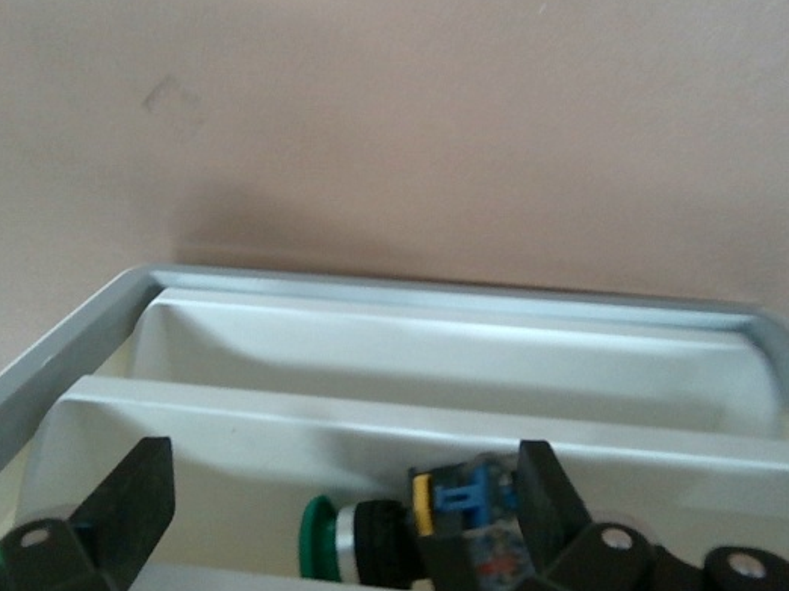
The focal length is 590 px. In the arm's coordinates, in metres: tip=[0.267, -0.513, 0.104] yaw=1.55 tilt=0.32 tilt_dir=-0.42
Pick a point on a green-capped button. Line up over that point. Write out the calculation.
Green-capped button: at (330, 540)
Where the gripper would land: (357, 426)
Gap right in the picture ≈ -0.008 m
Gap up in the picture ≈ -0.033 m
Picture right, in the arm's axes = (cos(yaw), sin(yaw)) = (cos(1.55), sin(1.55)) = (0.021, 1.000)
Picture up, in the arm's axes = (-sin(yaw), cos(yaw)) = (-1.000, 0.021)
Move = gap right × picture right + gap up × picture up = -0.008 × (0.021, 1.000) + (-0.033) × (-1.000, 0.021) = (0.033, -0.009) m
Target = tip + move = (0.267, -0.513) + (0.033, -0.009) = (0.300, -0.522) m
Length of the move = √(0.033² + (-0.009)²) = 0.034 m
Lined up to begin with (within 0.02 m)? 0.034 ≥ 0.02, so no
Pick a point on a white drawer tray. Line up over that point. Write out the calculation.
White drawer tray: at (393, 358)
Where the gripper would land: (357, 426)
Gap right in the picture ≈ 0.003 m
Gap up in the picture ≈ -0.018 m (as if seen from straight overhead; perspective puts the point's pixel above the landing spot)
Picture right, in the arm's axes = (cos(yaw), sin(yaw)) = (cos(1.55), sin(1.55)) = (0.021, 1.000)
Picture up, in the arm's axes = (-sin(yaw), cos(yaw)) = (-1.000, 0.021)
Move = gap right × picture right + gap up × picture up = 0.003 × (0.021, 1.000) + (-0.018) × (-1.000, 0.021) = (0.018, 0.003) m
Target = tip + move = (0.267, -0.513) + (0.018, 0.003) = (0.285, -0.510) m
Length of the move = √(0.018² + 0.003²) = 0.018 m
Lined up to begin with (within 0.02 m)? 0.018 < 0.02, so yes
